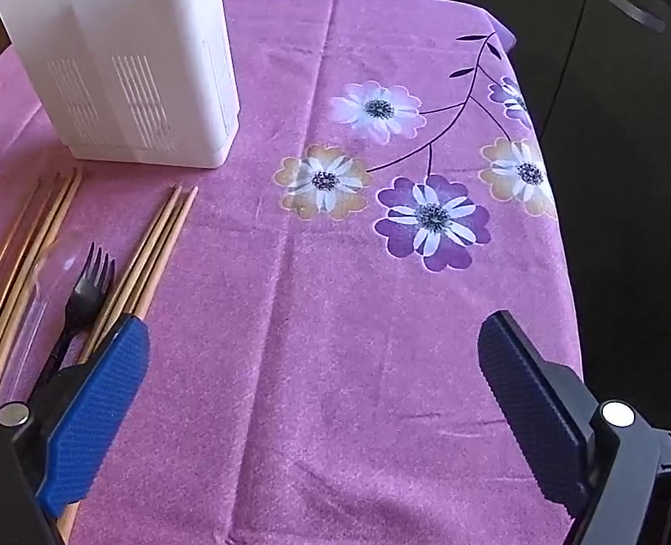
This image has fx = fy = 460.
### Can you see whether point 143,435 or point 540,229 is farther from the camera?
Point 540,229.

### Compare point 181,487 with point 342,288: which one is closer to the camera?
Point 181,487.

### What's farther from the viewpoint: point 266,105 or point 201,29?
Point 266,105.

### In this picture, how far from the camera is point 356,382?
225 mm.

